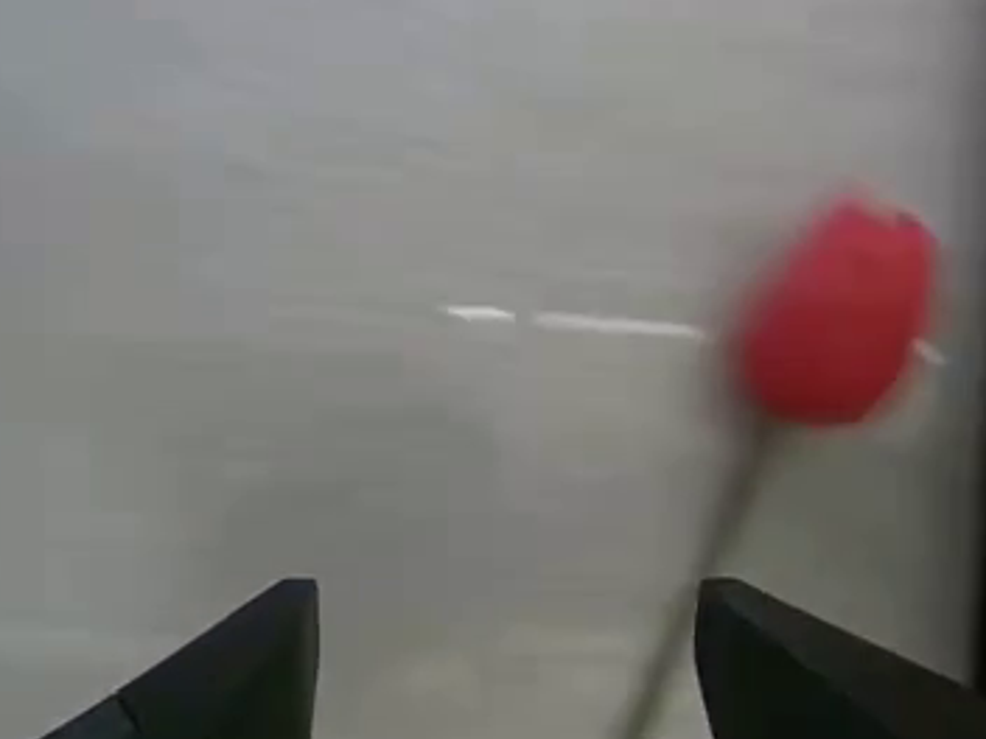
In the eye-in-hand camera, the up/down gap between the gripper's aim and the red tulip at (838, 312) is 2.1 cm up.
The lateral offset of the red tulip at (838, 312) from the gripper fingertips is 6.9 cm to the right.
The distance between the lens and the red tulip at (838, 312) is 18.4 cm.
